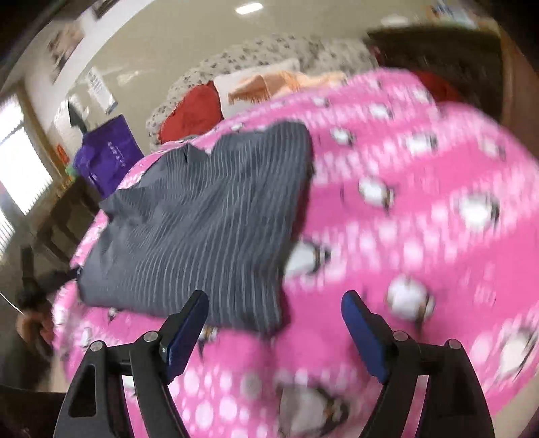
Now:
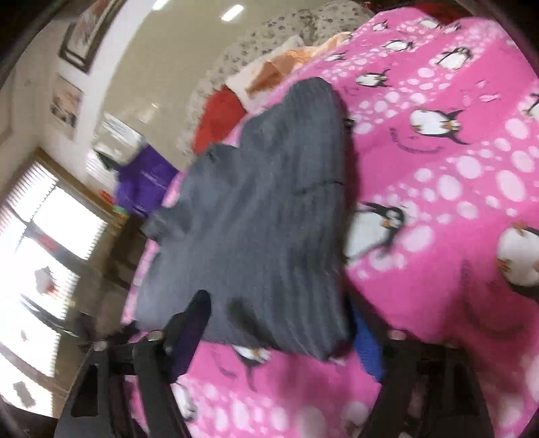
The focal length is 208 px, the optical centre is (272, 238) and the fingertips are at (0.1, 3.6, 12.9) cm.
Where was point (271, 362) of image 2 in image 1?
[219, 337]
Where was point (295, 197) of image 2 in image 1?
[257, 224]
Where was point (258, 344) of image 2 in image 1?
[214, 324]
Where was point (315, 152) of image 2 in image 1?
[279, 191]
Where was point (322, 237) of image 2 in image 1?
[271, 258]
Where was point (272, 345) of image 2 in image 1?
[226, 326]
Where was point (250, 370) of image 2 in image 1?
[202, 344]
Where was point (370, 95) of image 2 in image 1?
[336, 151]
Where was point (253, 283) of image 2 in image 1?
[213, 281]
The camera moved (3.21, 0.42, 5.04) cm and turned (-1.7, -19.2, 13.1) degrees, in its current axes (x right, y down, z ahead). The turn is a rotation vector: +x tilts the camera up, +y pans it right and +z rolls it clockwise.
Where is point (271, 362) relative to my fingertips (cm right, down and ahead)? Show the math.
Same point in image 1: (219, 337)
Lens distortion: large, but it mostly cancels out here
Corrected for the turn = (219, 337) rotated by (1.7, 19.2, -13.1) degrees = (312, 330)
Shift in x = 312 - 271 = 41 px
Pixels from centre = 312 - 272 = 40 px
Depth = (focal length · move right - pixels from centre · move ahead) / shift = (208 · 3.21 - 40 · 5.04) / 41 = (667.68 - 201.6) / 41 = 466.08 / 41 = 11.4 cm
Right of the camera ≈ -0.1 cm
Down from the camera ≈ 7.8 cm
Offset = (right, down, depth) - fingertips = (-0.1, 7.8, 11.4) - (0.1, 3.6, 12.9) = (-0.2, 4.2, -1.5) cm
Between the fingers? no
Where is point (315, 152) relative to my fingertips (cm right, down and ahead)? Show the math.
Same point in image 1: (279, 191)
Lens distortion: too large to triangulate
Estimated depth ≈ 15.7 cm
Right of the camera ≈ 3.5 cm
Down from the camera ≈ -7.0 cm
Offset = (right, down, depth) - fingertips = (3.5, -7.0, 15.7) - (0.1, 3.6, 12.9) = (3.4, -10.6, 2.8) cm
Between the fingers? no
